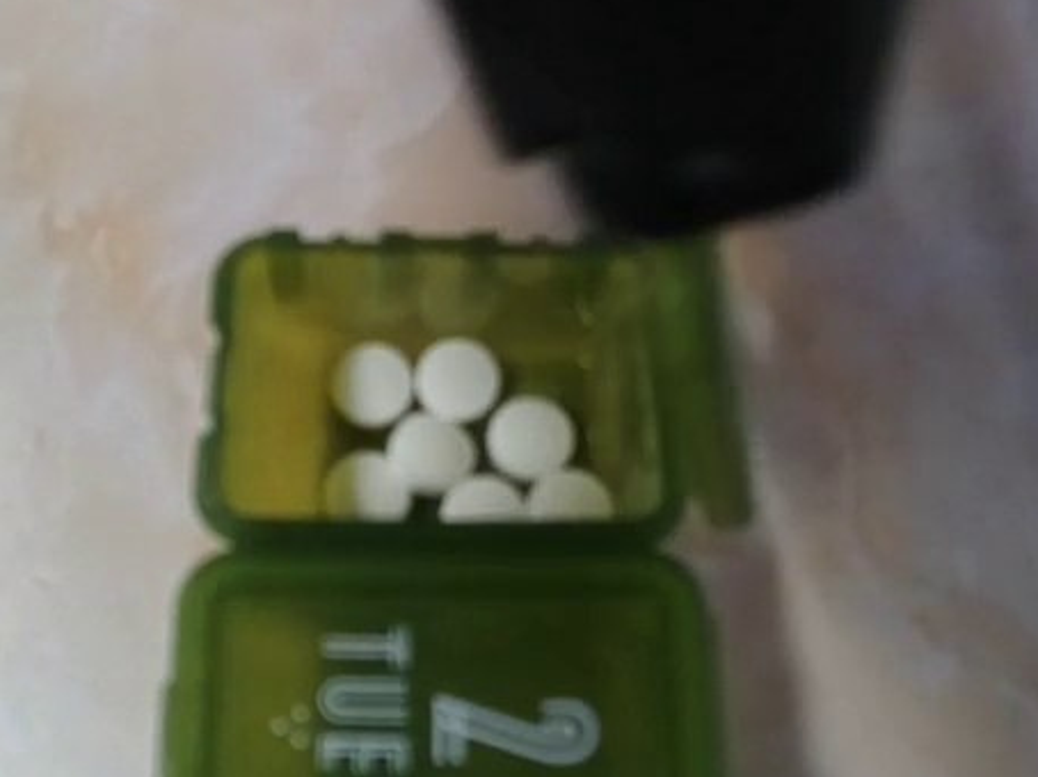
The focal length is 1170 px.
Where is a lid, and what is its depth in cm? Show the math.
Position in the image: (433, 689)
Edges: (170, 687), (716, 687)
Size in pixels = 716 - 170 = 546 px
Real size ~ 4.0 cm
Distance from the camera = focal length * real size / size in pixels = 1170 * 4.0 / 546 = 8.6 cm
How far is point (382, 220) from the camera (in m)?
0.129
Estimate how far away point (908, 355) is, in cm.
11.8
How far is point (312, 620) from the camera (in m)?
0.084
